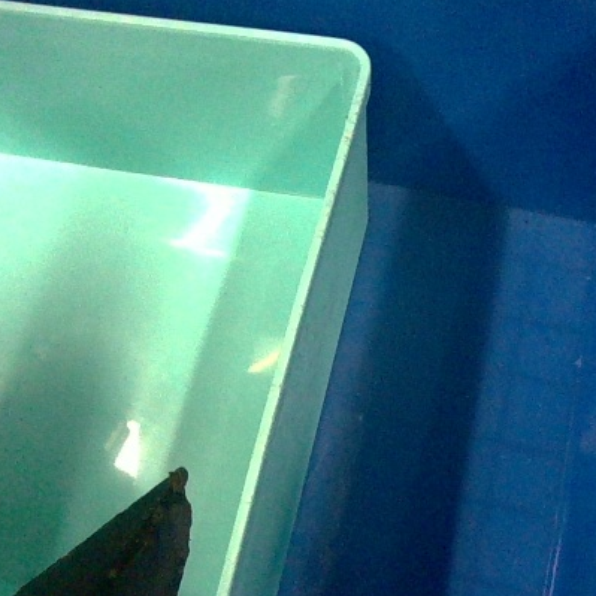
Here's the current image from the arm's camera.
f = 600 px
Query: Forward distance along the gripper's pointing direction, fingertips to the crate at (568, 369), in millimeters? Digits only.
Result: 161
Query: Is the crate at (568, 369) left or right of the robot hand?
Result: right
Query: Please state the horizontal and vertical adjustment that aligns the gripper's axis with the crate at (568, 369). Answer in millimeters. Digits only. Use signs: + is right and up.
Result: 74, -69
